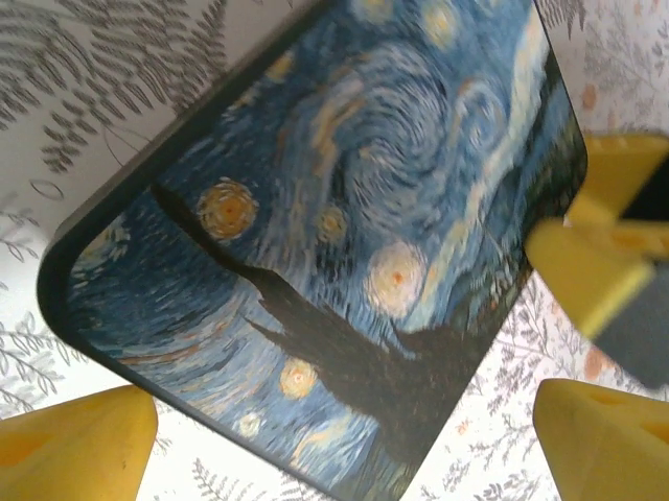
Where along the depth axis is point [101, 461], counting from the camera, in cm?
About 7.5cm.
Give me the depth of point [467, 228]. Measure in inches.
About 5.4in.
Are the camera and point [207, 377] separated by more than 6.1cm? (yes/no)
Yes.
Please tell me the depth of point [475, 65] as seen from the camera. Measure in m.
About 0.128m.
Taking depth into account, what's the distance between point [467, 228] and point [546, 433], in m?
About 0.067m.
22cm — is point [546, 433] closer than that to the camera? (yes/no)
Yes.
